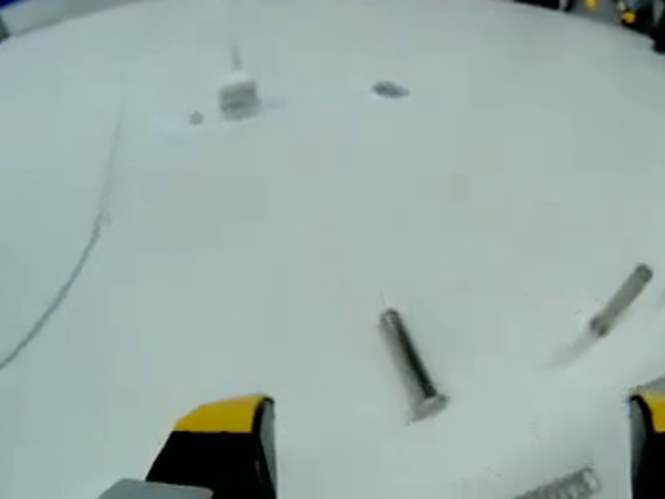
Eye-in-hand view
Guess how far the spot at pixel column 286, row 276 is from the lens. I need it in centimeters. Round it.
approximately 24 centimeters
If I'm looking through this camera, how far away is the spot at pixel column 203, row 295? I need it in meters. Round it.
approximately 0.23 meters
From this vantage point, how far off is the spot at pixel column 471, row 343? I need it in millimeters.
approximately 212 millimeters
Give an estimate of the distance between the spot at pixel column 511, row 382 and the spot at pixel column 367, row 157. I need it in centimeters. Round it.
approximately 21 centimeters
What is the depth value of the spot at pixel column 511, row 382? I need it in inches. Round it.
approximately 8 inches
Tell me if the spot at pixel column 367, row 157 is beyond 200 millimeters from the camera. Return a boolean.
true
